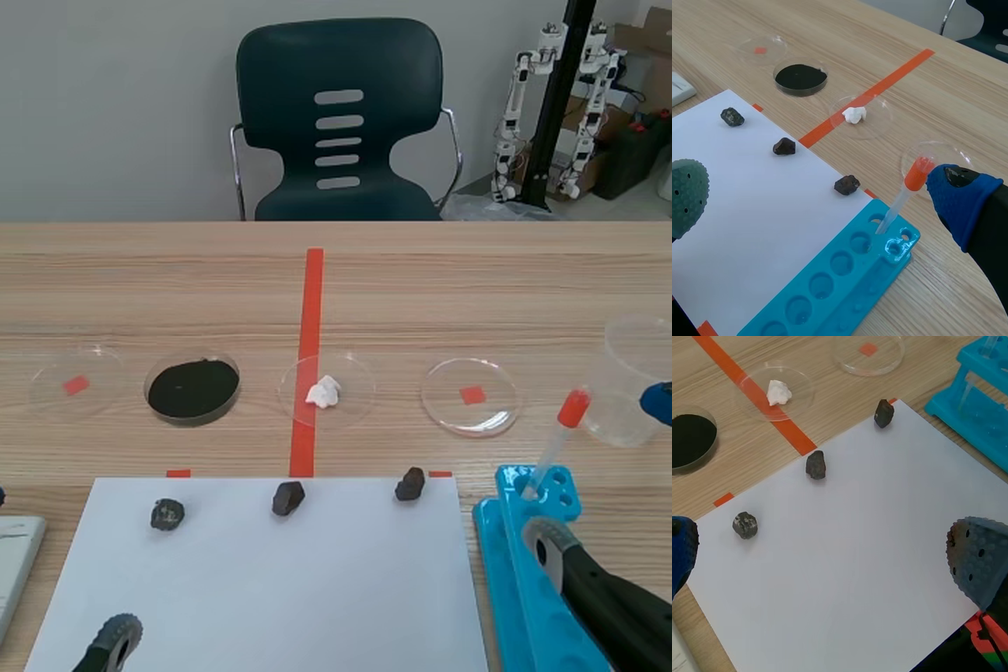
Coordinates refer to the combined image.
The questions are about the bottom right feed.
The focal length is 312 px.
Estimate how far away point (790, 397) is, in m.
0.351
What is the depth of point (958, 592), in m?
0.253
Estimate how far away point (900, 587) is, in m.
0.256
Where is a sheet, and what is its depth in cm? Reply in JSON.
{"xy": [856, 572], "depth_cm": 26.3}
